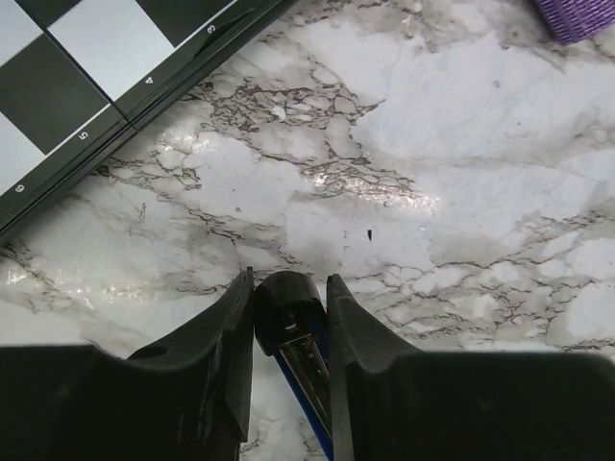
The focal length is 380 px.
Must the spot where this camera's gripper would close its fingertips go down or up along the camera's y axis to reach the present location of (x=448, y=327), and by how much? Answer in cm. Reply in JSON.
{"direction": "down", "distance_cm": 4.1}

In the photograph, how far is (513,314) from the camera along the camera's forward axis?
25.1cm

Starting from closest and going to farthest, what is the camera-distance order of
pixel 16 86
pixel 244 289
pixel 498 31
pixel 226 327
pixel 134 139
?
pixel 226 327
pixel 244 289
pixel 16 86
pixel 134 139
pixel 498 31

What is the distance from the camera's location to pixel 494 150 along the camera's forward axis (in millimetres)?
227

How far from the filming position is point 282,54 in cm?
19.3

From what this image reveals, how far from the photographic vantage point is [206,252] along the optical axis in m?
0.203

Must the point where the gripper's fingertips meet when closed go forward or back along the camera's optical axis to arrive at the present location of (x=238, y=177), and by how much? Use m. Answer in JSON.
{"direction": "forward", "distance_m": 0.050}

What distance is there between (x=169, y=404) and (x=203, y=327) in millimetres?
40

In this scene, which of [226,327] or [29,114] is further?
[29,114]

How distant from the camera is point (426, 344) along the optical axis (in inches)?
9.47

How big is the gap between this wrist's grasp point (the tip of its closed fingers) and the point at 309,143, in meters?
0.088

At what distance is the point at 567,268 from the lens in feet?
0.832

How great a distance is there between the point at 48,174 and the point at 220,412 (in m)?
0.144

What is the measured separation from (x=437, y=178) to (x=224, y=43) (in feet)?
0.449

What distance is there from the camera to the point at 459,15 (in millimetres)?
208

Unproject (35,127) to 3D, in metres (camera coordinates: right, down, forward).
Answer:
(-0.117, -0.046, 0.159)

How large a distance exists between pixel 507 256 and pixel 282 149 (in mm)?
160

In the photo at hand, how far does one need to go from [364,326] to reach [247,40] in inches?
5.61

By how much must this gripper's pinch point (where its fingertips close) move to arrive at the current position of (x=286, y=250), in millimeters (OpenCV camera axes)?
(-7, -10, 62)

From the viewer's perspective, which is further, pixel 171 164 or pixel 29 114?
pixel 171 164

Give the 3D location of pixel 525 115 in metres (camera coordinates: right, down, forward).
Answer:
(0.131, -0.073, 0.227)

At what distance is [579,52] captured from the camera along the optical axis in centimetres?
22.7

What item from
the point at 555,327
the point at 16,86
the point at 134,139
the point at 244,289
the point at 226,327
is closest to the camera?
the point at 226,327

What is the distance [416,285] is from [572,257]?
0.115 m

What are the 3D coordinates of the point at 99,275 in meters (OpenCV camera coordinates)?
(-0.109, 0.021, 0.193)

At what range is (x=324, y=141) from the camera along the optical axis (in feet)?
0.673

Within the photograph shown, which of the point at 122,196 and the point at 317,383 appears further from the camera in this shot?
the point at 122,196
